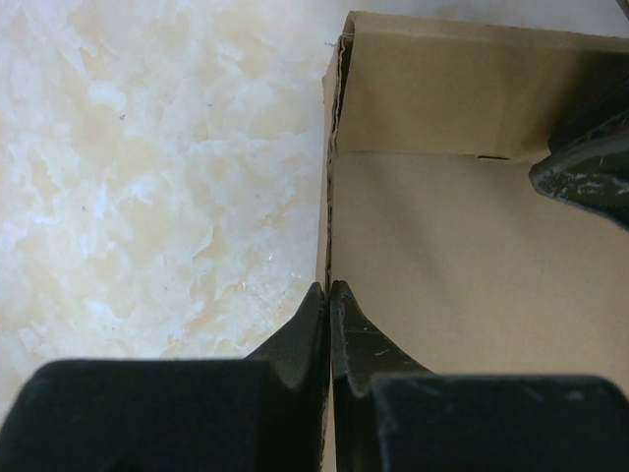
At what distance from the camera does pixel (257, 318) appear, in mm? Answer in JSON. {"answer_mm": 257}
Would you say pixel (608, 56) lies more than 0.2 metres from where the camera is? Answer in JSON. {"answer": false}
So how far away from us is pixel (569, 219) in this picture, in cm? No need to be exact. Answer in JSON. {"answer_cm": 18}
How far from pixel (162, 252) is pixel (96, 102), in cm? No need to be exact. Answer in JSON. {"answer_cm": 10}
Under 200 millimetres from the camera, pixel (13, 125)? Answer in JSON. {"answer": false}
